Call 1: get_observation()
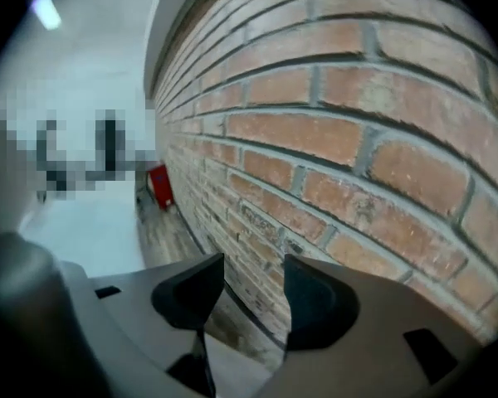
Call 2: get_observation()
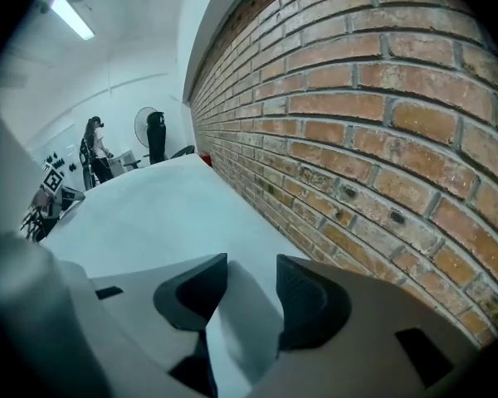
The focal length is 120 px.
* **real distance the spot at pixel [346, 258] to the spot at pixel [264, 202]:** 415 millimeters.
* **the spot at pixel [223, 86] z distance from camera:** 593 millimeters.
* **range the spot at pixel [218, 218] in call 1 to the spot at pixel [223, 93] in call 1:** 374 millimeters.
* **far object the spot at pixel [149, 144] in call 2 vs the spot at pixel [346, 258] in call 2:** The spot at pixel [149, 144] in call 2.
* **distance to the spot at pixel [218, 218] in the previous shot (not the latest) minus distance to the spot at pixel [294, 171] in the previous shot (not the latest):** 274 millimeters.
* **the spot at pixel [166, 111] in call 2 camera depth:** 2031 millimeters.
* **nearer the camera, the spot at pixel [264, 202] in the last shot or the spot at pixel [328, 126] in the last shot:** The spot at pixel [328, 126] in the last shot.
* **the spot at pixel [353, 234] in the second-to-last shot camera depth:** 127 millimeters.
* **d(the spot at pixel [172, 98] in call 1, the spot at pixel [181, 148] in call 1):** 279 millimeters.
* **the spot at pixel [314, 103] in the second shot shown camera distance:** 228 millimeters.
